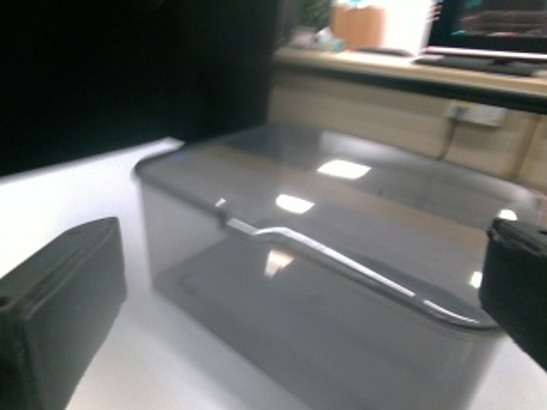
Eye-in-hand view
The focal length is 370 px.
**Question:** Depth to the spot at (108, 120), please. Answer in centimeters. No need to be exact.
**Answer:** 133 centimeters

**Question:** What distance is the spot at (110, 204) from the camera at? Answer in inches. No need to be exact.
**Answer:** 16 inches

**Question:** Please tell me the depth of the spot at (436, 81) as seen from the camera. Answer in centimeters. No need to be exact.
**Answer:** 102 centimeters

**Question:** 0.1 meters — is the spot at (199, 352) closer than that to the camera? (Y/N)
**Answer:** N

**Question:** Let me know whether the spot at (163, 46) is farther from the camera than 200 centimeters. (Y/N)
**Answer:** N

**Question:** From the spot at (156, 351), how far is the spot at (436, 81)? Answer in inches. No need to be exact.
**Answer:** 41 inches

